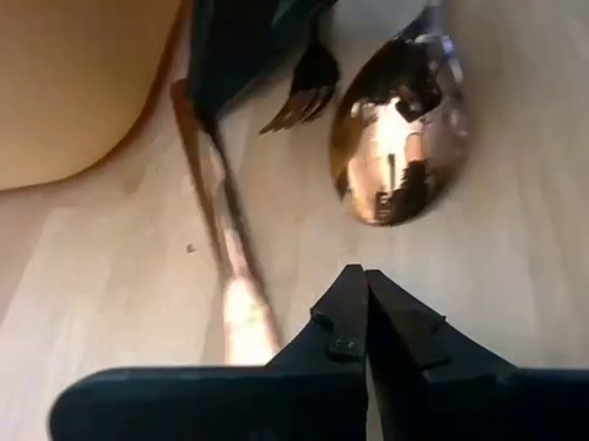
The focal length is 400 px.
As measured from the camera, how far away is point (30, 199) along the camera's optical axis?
0.181m

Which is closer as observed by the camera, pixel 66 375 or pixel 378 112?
pixel 378 112

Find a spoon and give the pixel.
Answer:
(399, 152)

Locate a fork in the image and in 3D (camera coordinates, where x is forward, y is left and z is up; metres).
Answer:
(301, 103), at (0.143, -0.003, 0.042)

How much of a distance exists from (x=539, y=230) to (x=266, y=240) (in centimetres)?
7.6

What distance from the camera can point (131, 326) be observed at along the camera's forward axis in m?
0.130

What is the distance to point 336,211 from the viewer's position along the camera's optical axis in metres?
0.119

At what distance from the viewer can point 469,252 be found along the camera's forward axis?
0.097 meters

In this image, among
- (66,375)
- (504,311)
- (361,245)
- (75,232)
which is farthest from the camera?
(75,232)

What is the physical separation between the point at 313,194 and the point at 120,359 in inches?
3.05

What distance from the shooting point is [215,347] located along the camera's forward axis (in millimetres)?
115

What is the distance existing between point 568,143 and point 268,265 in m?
0.090

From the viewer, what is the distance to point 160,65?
0.182m

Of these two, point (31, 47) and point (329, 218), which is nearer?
point (329, 218)

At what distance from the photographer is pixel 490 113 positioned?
113 millimetres

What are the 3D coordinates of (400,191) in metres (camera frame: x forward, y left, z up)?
(0.107, -0.029, 0.008)

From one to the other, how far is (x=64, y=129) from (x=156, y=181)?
4.3 cm

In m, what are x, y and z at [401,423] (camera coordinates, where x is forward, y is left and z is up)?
(0.069, -0.019, -0.036)

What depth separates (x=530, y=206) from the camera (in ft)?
0.315
